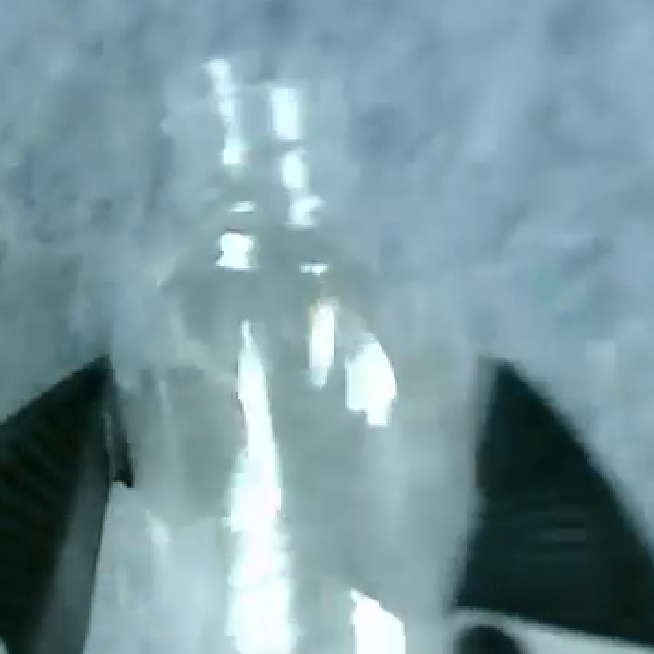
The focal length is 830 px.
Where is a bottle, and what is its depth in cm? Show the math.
Position in the image: (261, 377)
Endpoints: (115, 352), (397, 370)
Size in the image = sqrt((397 - 115)**2 + (370 - 352)**2) = 283 px
True size ~ 4.1 cm
Depth = focal length * true size / size in the image = 830 * 4.1 / 283 = 12.0 cm
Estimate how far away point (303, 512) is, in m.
0.131
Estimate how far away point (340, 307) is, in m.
0.117
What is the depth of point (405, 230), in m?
0.113
